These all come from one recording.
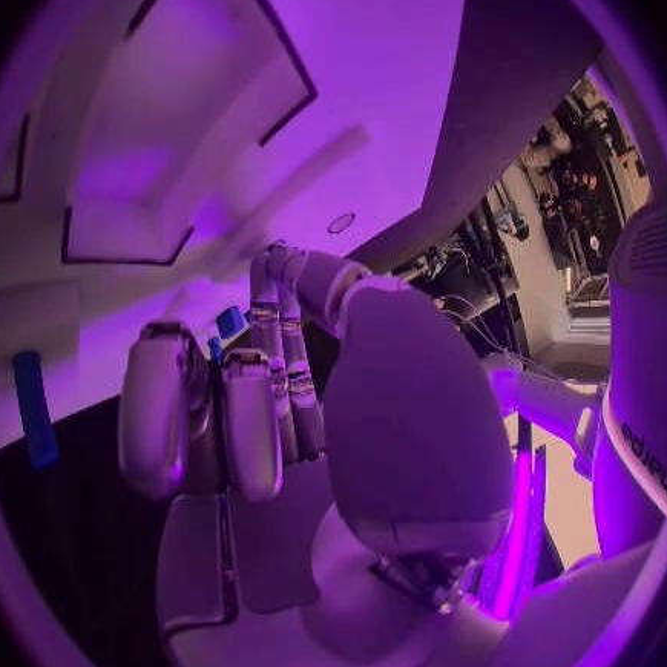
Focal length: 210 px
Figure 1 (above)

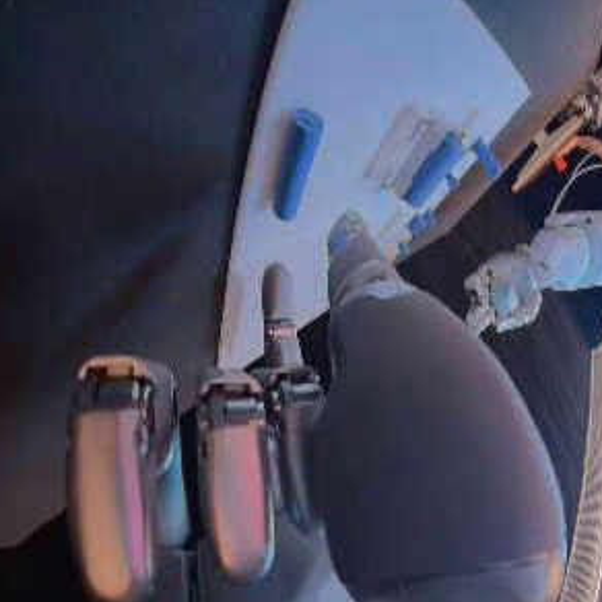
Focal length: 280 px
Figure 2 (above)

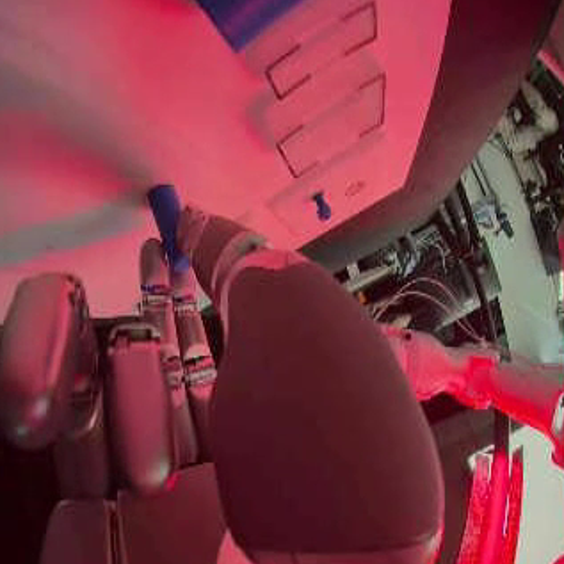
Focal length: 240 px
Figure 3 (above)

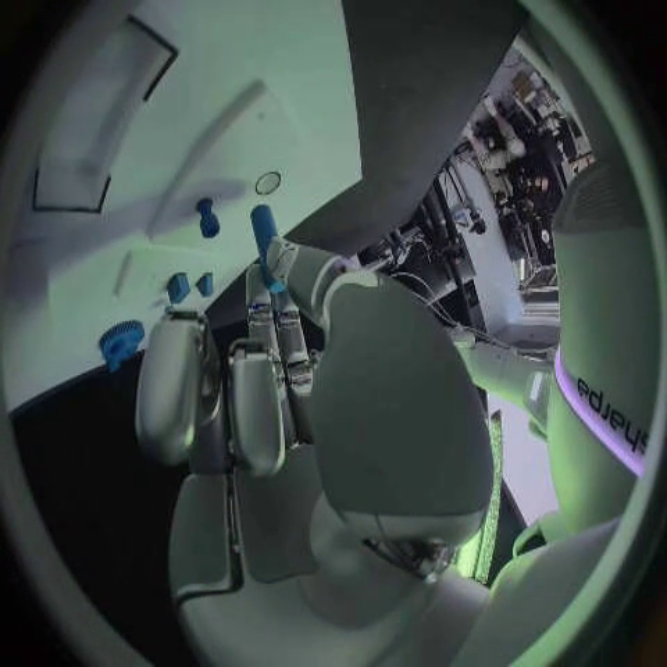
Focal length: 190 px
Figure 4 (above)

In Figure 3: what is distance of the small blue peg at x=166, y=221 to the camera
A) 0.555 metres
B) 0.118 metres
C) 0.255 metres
B
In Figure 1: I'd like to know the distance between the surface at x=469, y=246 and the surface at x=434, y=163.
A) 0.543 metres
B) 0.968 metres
A
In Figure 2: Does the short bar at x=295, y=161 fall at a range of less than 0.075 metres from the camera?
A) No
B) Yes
A
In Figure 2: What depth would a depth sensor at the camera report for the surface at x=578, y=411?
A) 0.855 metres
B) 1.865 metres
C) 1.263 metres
C
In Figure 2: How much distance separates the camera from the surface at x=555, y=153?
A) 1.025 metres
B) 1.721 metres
A
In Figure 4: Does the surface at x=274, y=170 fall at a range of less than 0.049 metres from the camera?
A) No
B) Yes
A
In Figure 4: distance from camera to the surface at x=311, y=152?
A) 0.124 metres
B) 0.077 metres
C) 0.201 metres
A
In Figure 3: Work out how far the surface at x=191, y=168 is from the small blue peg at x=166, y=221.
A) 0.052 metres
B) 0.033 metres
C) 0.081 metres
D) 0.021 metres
B
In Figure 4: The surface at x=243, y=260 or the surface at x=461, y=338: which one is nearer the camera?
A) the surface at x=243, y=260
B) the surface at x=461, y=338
A
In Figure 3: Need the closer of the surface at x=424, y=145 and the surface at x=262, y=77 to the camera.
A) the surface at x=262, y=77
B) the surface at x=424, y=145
A
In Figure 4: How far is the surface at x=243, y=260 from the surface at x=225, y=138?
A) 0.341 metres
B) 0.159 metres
B
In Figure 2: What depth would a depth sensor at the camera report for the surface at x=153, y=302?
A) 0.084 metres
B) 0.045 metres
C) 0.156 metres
C
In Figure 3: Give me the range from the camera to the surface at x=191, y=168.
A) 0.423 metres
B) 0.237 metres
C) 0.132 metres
C
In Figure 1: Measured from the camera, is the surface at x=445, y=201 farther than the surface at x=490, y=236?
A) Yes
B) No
B
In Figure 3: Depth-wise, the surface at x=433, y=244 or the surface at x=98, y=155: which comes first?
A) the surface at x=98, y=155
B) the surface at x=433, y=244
A
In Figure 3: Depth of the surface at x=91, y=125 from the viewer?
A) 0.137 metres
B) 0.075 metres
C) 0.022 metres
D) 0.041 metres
B
